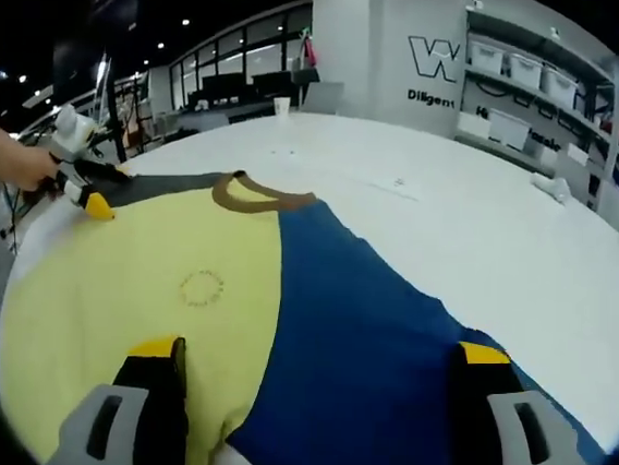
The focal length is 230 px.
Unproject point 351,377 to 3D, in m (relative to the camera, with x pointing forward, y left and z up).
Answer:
(0.096, -0.020, -0.070)

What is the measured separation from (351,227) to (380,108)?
99.44 inches

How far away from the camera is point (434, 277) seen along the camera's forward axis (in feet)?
0.499

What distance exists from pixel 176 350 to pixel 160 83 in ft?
24.027

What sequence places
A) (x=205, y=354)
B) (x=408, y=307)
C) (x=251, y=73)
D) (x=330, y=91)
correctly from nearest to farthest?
(x=205, y=354), (x=408, y=307), (x=330, y=91), (x=251, y=73)

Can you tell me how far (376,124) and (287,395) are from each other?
0.837 metres

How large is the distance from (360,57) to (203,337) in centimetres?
258.2

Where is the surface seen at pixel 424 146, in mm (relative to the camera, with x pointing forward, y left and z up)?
(506, -290, 220)

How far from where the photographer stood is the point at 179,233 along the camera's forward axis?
19.5 centimetres

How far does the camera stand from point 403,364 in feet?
0.324

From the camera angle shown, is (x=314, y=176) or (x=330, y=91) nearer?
(x=314, y=176)

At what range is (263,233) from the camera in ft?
0.630

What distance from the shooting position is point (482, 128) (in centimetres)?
126.2

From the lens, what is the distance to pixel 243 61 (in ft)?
11.426

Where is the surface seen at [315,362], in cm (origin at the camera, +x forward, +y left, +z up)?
(10.3, -0.3, -6.5)

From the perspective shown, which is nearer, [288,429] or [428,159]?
[288,429]

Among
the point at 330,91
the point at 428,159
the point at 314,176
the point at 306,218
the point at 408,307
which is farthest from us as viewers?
the point at 330,91

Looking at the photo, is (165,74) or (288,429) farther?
(165,74)

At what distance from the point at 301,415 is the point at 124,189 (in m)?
0.428

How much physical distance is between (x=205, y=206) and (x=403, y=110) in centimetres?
249.9

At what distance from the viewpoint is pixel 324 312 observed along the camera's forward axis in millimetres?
129

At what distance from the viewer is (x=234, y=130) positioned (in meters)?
0.656

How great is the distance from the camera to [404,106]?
2.042m
